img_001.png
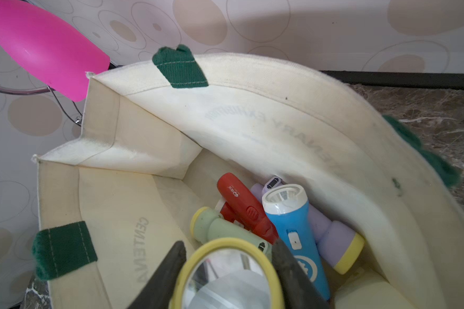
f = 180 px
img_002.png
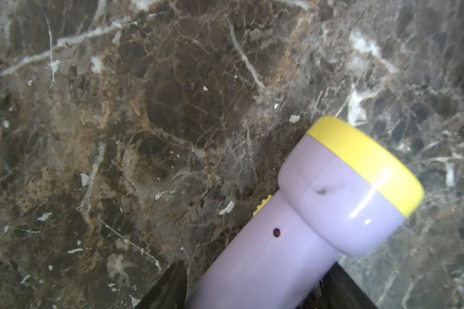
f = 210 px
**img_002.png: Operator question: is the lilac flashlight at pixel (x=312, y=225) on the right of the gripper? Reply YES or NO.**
YES

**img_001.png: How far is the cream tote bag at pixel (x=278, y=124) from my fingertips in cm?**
10

